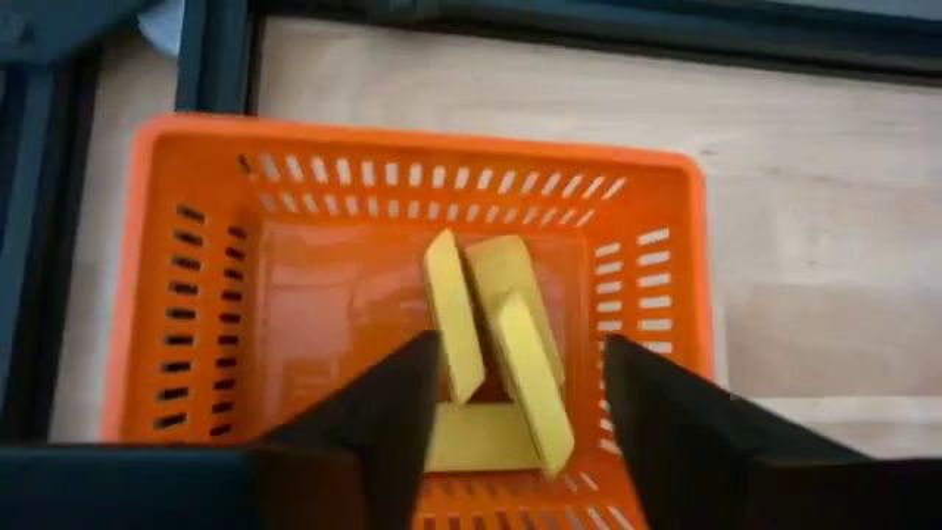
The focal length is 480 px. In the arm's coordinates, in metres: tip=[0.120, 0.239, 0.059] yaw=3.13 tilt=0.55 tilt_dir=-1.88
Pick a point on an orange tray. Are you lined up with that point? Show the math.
Orange tray: at (208, 296)
Going straight down, the gripper lands at: (480, 353)
Error right in the picture ≈ -0.083 m
Error up in the picture ≈ 0.017 m
Picture right, in the arm's axes = (cos(yaw), sin(yaw)) = (cos(3.13), sin(3.13)) = (-1.000, 0.012)
Picture up, in the arm's axes = (-sin(yaw), cos(yaw)) = (-0.012, -1.000)
Move = error right × picture right + error up × picture up = -0.083 × (-1.000, 0.012) + 0.017 × (-0.012, -1.000) = (0.083, -0.018) m
Target = tip + move = (0.120, 0.239) + (0.083, -0.018) = (0.203, 0.221) m
Distance to move = √(0.083² + (-0.018)²) = 0.085 m
Lined up (within 0.02 m)? 0.085 ≥ 0.02, so no
